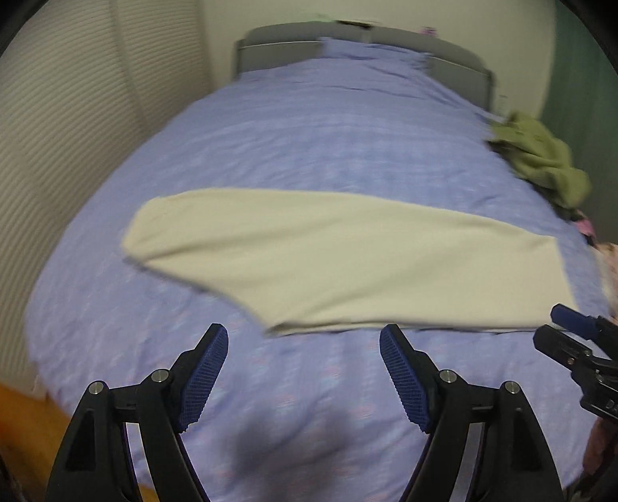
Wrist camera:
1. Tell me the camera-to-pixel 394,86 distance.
It's 94.4 cm away.
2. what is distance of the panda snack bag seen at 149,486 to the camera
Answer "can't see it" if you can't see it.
can't see it
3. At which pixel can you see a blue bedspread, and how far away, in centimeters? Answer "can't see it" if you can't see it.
307,144, 57.5 cm
